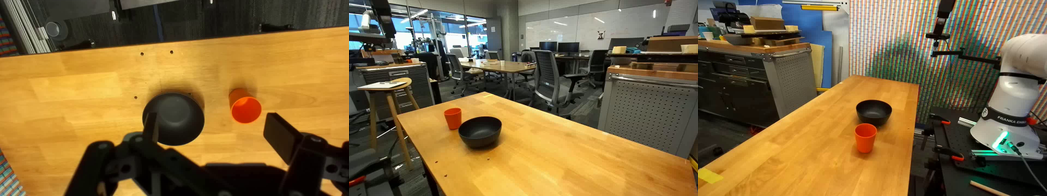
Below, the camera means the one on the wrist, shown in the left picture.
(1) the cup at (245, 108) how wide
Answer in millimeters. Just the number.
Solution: 80
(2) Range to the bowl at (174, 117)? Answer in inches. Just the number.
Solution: 24.4
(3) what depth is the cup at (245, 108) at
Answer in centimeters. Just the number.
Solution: 56.9
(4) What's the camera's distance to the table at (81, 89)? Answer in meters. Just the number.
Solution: 0.607
